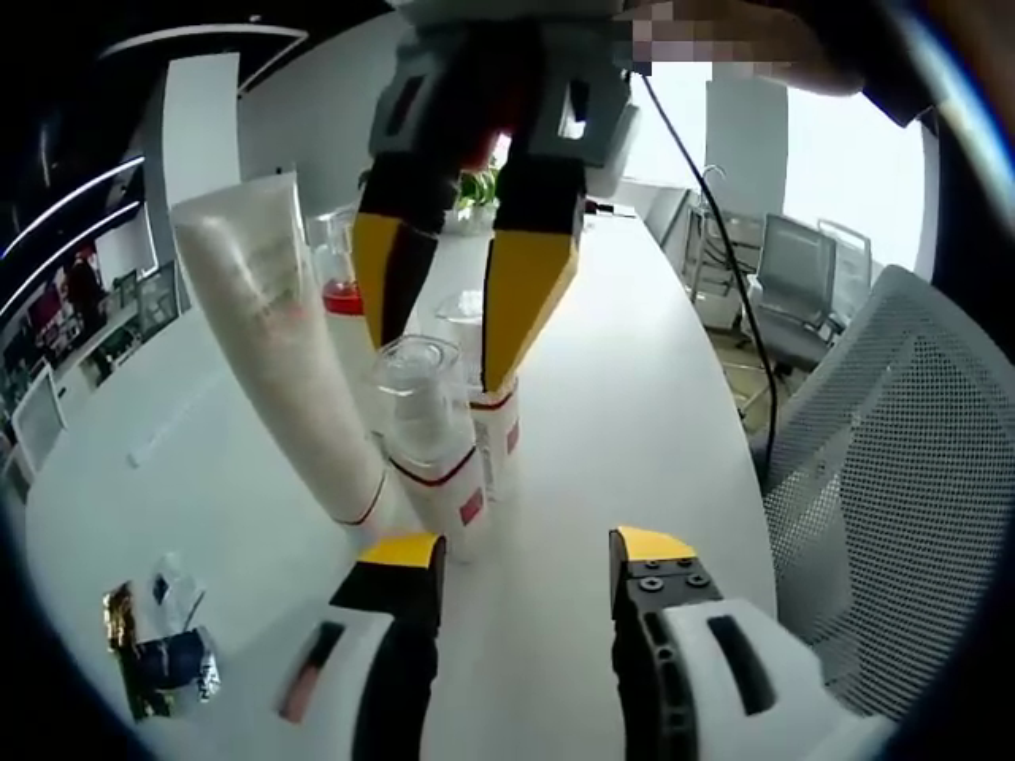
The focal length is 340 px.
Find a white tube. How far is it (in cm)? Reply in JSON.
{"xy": [241, 246], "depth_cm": 7.0}
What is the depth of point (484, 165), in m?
0.11
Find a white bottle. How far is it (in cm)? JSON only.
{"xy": [435, 458], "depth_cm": 10.6}
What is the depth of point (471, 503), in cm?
13.2
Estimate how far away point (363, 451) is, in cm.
14.6
